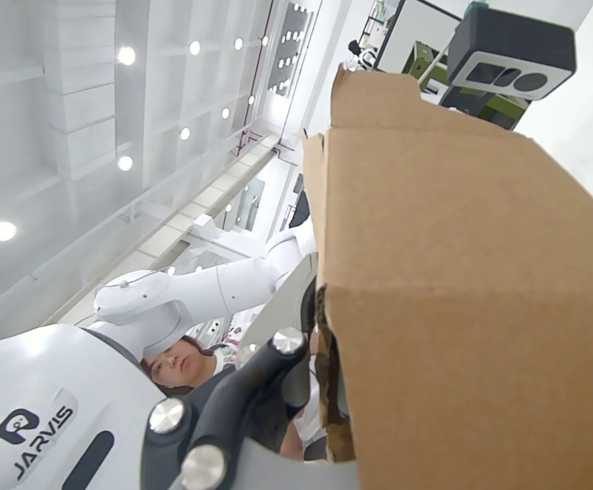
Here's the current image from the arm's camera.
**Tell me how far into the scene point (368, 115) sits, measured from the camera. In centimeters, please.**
12.2 centimeters

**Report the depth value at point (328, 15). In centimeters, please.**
468.9 centimeters

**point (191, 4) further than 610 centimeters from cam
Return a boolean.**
False

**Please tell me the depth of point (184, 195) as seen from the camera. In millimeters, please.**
6065 millimeters

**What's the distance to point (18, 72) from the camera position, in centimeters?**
317.6 centimeters

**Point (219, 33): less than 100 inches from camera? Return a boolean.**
False

